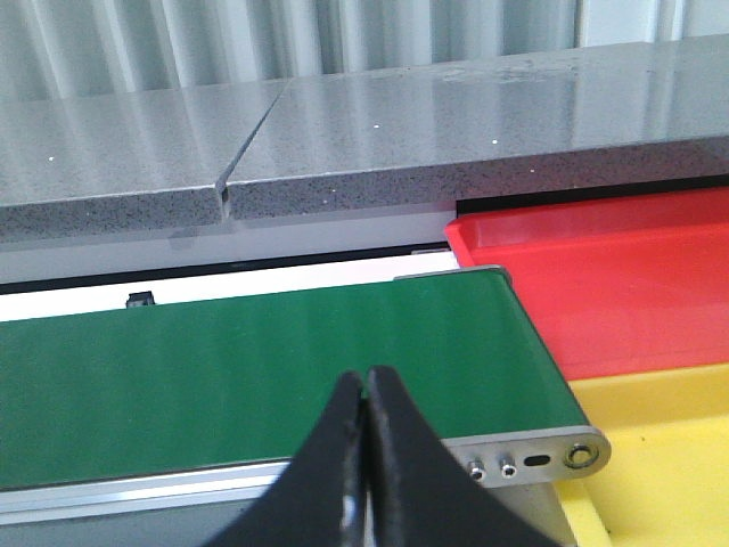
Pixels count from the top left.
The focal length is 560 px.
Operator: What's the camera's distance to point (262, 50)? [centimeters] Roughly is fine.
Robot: 108
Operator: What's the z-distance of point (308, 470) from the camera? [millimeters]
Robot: 77
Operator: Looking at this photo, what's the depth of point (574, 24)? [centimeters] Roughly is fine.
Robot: 105
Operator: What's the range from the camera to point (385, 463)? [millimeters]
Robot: 80
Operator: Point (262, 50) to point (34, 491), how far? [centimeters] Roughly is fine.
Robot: 97
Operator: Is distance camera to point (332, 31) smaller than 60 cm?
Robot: No
